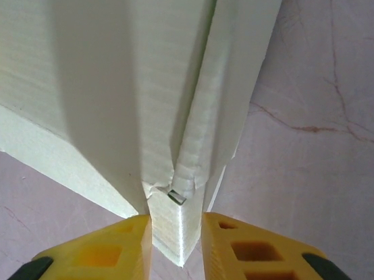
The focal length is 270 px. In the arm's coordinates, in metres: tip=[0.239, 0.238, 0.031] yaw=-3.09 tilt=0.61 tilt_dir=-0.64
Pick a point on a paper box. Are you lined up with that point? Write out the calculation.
Paper box: at (93, 67)
Spot straight below the gripper: (175, 228)
Gap right in the image ≈ -0.021 m
Gap up in the image ≈ 0.055 m
Image right, in the arm's axes = (cos(yaw), sin(yaw)) = (cos(-3.09), sin(-3.09)) = (-0.999, -0.052)
Image up, in the arm's axes = (-sin(yaw), cos(yaw)) = (0.052, -0.999)
Move = gap right · image right + gap up · image up = -0.021 · (-0.999, -0.052) + 0.055 · (0.052, -0.999) = (0.024, -0.054) m
Target = tip + move = (0.239, 0.238) + (0.024, -0.054) = (0.263, 0.184) m
Length of the move = √(0.024² + (-0.054)²) = 0.059 m
Lined up (within 0.02 m)? 0.059 ≥ 0.02, so no
